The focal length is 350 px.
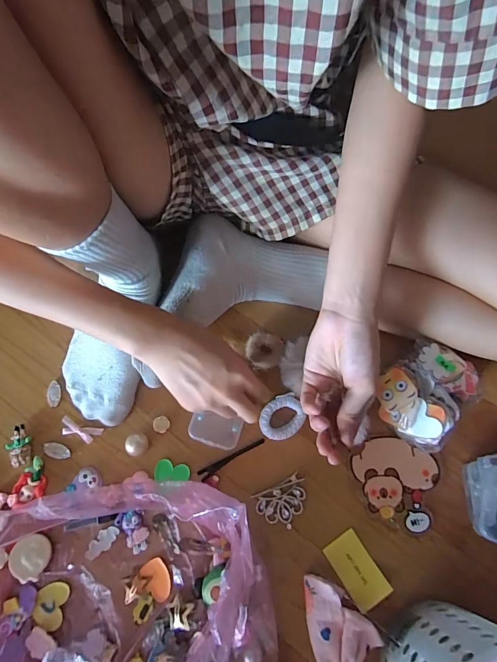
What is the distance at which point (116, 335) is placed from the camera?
0.307 meters

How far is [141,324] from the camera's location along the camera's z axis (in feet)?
1.029

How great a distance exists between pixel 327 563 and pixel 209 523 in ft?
0.416

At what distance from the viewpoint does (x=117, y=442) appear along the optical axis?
1.275 ft

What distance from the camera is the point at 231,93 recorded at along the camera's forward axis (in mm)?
253

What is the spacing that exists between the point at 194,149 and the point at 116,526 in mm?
382

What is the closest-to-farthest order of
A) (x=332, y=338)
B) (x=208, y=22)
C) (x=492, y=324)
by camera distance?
1. (x=208, y=22)
2. (x=332, y=338)
3. (x=492, y=324)

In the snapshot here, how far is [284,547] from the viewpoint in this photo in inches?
13.91

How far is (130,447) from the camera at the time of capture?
37.2 centimetres

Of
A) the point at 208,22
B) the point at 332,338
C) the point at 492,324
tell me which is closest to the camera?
the point at 208,22

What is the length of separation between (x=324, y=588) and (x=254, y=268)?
32.9cm

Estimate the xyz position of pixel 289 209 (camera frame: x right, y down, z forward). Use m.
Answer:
(0.045, -0.132, 0.385)

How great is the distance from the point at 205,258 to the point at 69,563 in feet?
1.099

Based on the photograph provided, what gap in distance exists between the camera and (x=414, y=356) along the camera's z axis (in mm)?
392

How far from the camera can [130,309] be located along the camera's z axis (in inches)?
12.32

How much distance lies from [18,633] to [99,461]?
0.504 feet

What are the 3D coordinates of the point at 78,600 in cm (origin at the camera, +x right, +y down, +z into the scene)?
(-15.9, 25.2, 33.0)

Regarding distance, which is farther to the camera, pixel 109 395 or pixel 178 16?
pixel 109 395

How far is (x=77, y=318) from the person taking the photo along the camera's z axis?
0.978 feet

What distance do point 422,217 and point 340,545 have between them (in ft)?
1.136

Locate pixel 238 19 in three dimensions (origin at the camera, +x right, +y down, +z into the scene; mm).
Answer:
(-6, -168, 191)

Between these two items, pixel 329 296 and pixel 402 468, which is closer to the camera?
pixel 329 296

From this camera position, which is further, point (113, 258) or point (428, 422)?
point (428, 422)
